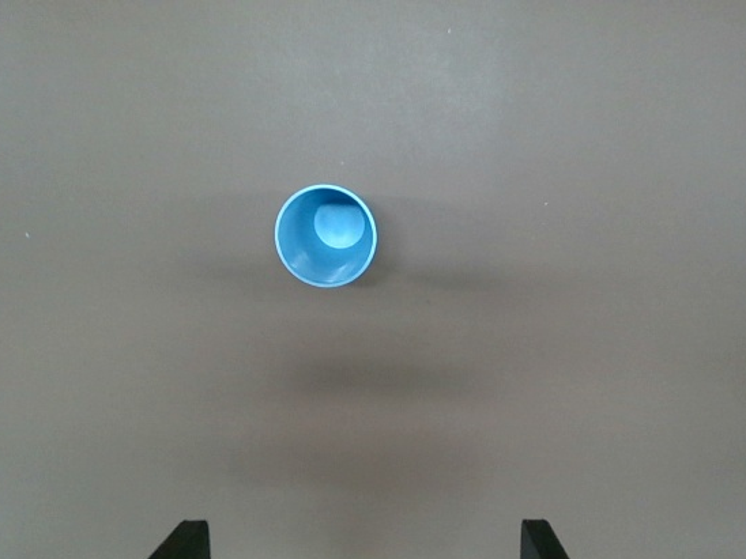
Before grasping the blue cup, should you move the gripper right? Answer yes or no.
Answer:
no
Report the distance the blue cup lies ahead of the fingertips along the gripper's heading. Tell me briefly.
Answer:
About 361 mm, forward only.
